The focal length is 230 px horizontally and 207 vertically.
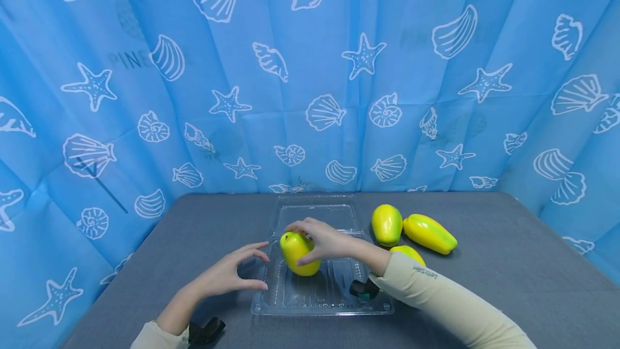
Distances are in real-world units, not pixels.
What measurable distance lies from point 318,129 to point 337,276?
382 millimetres

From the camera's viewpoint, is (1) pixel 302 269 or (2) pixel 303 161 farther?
(2) pixel 303 161

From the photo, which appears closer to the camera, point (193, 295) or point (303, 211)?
point (193, 295)

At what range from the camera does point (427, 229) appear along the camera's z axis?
0.494 metres

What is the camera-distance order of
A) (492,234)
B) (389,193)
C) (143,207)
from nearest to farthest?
(492,234) → (143,207) → (389,193)

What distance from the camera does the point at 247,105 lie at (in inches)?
21.76

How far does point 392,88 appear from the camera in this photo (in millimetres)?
527

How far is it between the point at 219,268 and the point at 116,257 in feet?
1.048

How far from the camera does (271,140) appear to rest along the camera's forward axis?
2.029 ft

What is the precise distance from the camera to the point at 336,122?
1.892 feet

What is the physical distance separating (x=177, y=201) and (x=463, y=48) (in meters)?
0.850

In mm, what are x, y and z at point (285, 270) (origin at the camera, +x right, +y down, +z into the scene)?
(-43, 228, 489)

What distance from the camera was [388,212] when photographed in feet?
1.762

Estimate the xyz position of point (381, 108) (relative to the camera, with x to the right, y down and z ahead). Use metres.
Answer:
(0.179, -0.172, 0.548)

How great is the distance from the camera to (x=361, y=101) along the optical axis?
539 mm

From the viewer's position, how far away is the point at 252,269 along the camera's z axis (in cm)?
49.5

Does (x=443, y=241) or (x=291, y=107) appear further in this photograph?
(x=291, y=107)

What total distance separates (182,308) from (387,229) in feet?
1.341

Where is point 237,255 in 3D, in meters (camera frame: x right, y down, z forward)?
(-0.123, 0.163, 0.414)

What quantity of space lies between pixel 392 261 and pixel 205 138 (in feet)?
1.813

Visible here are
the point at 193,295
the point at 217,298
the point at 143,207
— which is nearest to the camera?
the point at 193,295

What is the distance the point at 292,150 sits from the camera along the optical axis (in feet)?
2.073

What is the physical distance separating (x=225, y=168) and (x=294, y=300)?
0.435 metres
